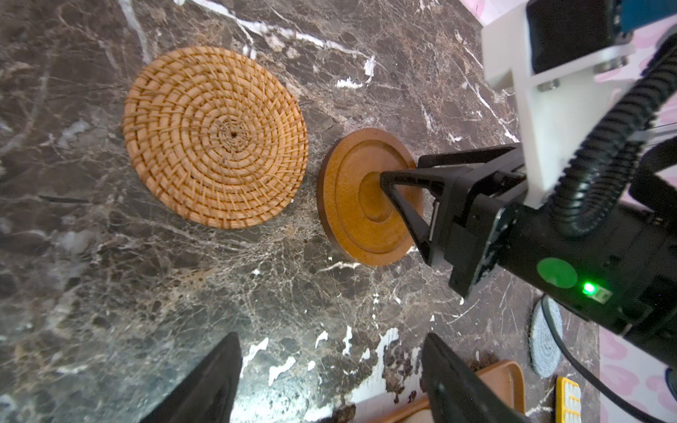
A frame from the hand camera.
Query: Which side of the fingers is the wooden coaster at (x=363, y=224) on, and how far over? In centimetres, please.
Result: Estimate: 3.0 cm to the right.
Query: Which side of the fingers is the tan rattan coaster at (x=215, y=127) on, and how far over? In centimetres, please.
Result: Estimate: 6.9 cm to the left.
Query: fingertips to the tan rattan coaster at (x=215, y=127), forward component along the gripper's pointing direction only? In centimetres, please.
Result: 9.2 cm.
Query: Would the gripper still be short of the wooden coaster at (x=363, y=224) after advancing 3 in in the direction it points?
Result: Yes.
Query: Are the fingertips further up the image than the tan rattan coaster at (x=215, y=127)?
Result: No.
